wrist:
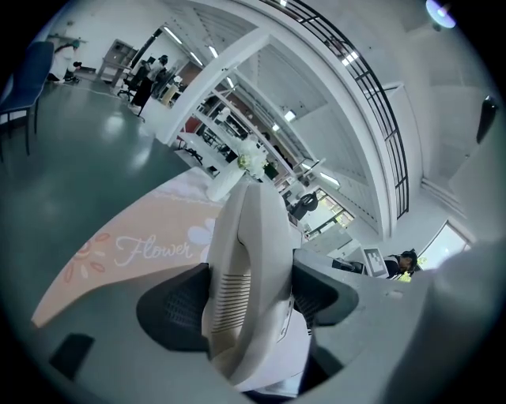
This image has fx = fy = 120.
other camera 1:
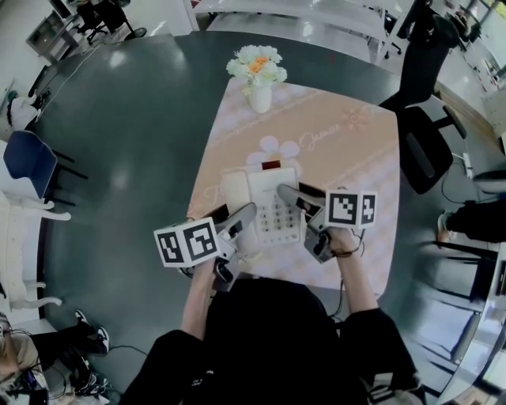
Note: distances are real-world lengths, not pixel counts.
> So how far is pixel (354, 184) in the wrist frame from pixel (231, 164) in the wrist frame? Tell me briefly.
Around 3902mm.
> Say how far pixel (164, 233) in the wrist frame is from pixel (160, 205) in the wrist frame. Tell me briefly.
Just about 83mm.
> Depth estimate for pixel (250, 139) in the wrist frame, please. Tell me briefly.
358mm.
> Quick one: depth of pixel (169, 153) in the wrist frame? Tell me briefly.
Approximately 1522mm.
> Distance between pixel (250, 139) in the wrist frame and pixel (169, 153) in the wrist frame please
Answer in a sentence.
I'd say 1797mm.
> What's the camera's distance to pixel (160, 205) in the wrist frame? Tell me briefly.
Depth: 269mm.
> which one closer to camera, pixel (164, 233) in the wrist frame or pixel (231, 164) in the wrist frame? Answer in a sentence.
That's pixel (164, 233) in the wrist frame.
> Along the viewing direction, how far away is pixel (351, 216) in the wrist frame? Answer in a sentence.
Its depth is about 3606mm.
